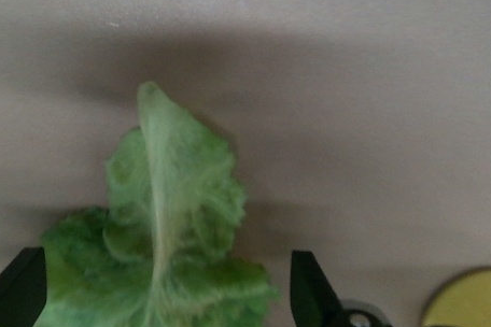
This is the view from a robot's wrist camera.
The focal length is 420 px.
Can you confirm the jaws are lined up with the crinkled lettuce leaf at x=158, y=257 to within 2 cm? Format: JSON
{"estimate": true}
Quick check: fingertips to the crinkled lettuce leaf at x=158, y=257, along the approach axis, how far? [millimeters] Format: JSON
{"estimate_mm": 11}
